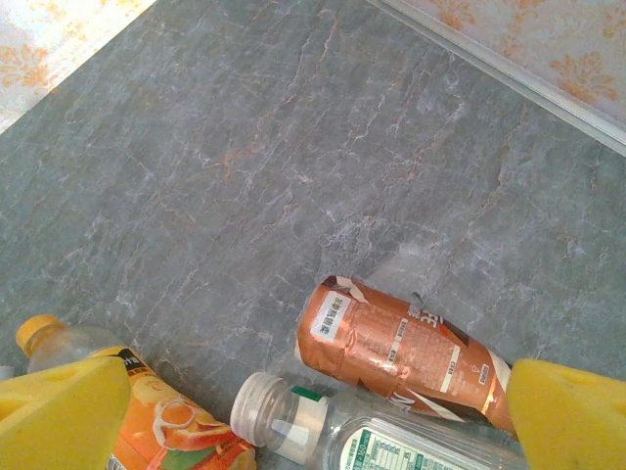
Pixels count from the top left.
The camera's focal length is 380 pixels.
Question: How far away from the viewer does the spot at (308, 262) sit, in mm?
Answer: I'd estimate 295 millimetres.

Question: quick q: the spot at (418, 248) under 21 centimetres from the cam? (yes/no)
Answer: no

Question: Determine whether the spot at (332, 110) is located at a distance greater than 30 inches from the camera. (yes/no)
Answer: no

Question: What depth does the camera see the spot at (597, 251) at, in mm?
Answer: The depth is 246 millimetres.

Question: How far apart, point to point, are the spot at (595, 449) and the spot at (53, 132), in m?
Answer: That's roughly 0.524 metres.

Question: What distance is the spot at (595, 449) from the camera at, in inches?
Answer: I'd say 2.6 inches.

